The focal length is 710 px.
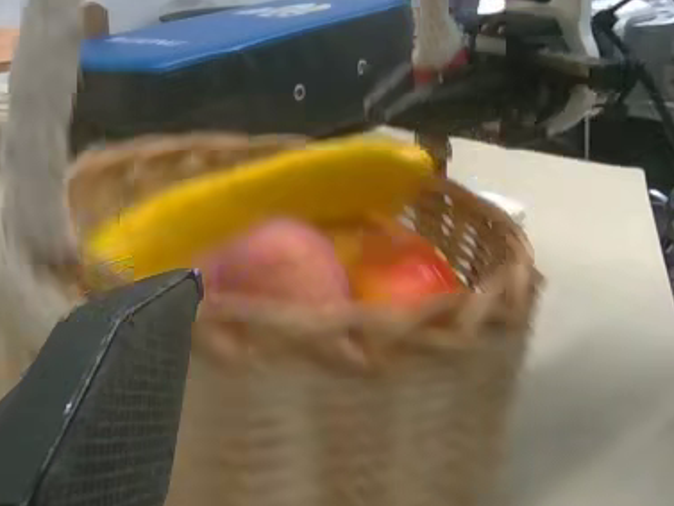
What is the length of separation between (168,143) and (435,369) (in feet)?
0.608

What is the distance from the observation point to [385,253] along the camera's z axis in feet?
1.006

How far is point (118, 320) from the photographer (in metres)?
0.076

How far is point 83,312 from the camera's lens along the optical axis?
0.261 ft

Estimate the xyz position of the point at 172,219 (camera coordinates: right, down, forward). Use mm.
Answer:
(-65, -13, 278)

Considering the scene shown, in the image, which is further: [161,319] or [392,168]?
[392,168]

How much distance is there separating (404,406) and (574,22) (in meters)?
0.205

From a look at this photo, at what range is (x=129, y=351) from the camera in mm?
76

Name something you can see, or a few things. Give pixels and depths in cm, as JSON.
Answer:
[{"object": "basket", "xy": [329, 399], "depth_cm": 18.6}]

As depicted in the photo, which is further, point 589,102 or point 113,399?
point 589,102

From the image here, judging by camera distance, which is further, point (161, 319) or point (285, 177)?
point (285, 177)

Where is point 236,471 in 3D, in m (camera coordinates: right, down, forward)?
(-0.027, 0.059, 0.194)

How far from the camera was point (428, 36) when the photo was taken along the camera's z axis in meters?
0.304

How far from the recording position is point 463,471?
22.9 centimetres

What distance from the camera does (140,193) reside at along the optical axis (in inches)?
12.28

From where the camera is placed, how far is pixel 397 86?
0.324 metres
